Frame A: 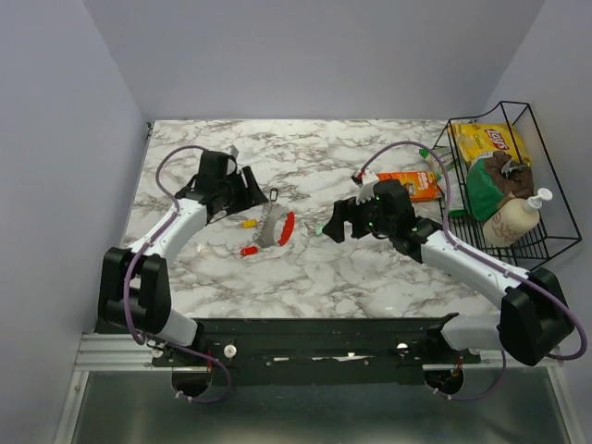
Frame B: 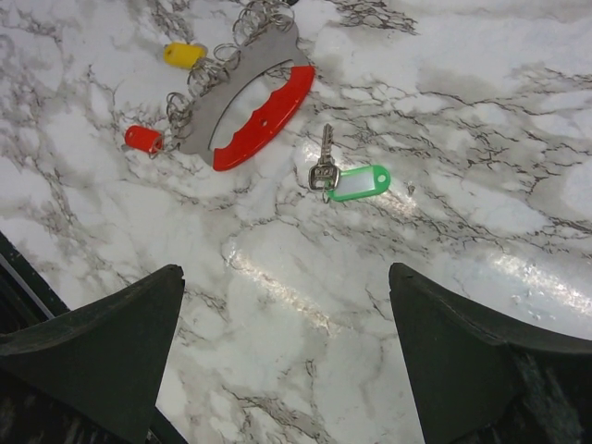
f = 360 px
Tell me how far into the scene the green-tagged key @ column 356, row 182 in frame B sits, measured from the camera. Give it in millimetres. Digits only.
274

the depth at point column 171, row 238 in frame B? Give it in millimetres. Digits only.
331

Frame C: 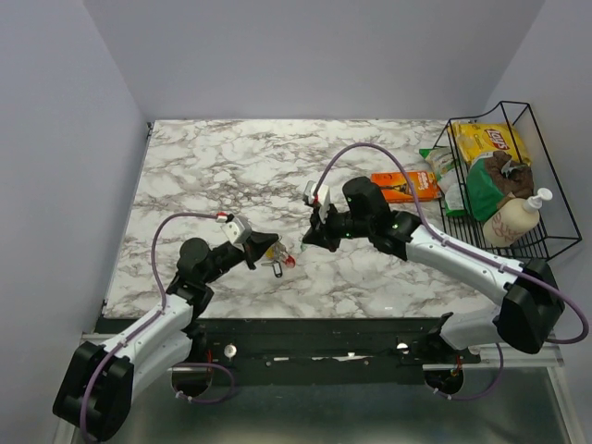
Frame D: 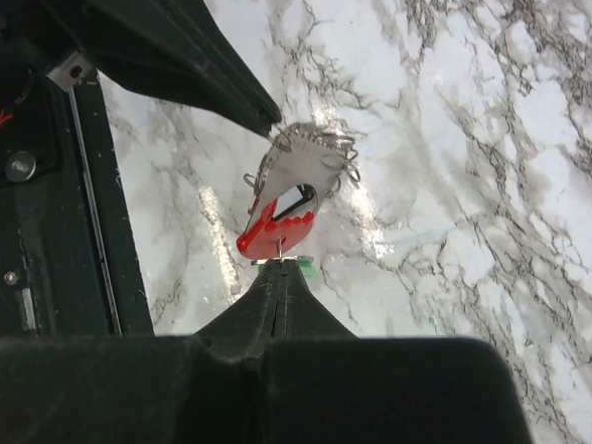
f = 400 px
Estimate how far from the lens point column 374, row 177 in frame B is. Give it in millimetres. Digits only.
269

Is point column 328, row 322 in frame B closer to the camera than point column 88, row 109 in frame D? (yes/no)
Yes.

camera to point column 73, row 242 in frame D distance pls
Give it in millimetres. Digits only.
349

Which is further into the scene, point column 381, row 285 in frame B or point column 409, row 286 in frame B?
point column 381, row 285 in frame B

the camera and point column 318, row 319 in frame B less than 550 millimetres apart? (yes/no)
Yes.

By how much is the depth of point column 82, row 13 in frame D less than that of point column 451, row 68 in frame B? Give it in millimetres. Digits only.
109

